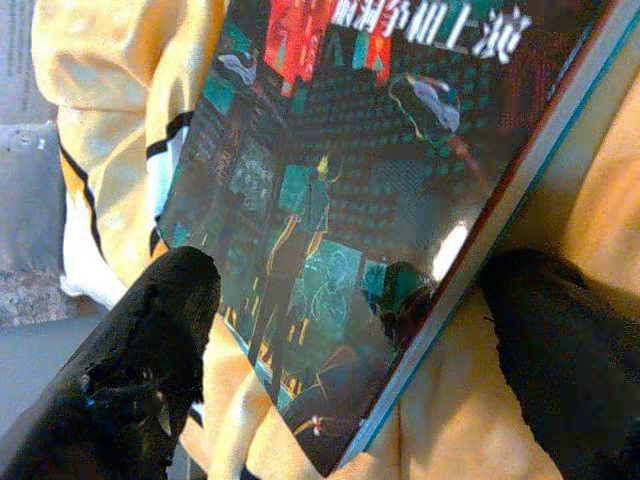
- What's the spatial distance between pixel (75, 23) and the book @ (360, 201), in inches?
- 8.0 inches
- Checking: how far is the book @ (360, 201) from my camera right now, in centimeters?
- 10.0 centimeters
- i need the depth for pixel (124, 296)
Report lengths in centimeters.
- 7.6 centimeters
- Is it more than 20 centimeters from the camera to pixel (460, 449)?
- no
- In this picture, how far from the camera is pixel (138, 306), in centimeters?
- 7.1 centimeters
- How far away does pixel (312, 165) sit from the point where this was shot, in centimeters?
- 11.6 centimeters
